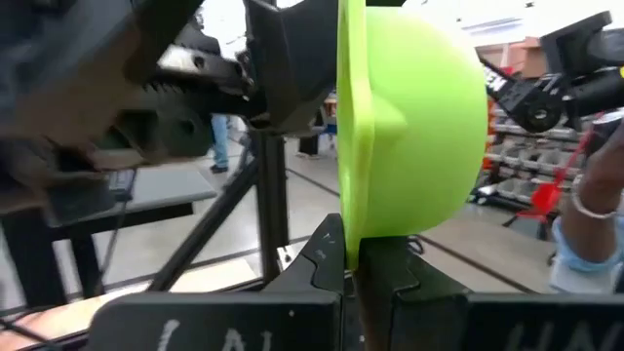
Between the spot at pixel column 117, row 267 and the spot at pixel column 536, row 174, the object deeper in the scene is the spot at pixel column 536, row 174.
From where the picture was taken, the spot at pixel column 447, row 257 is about 2.5 m away.
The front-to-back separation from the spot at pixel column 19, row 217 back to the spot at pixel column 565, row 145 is 2.1 m.
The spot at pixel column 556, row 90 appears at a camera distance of 0.4 m.
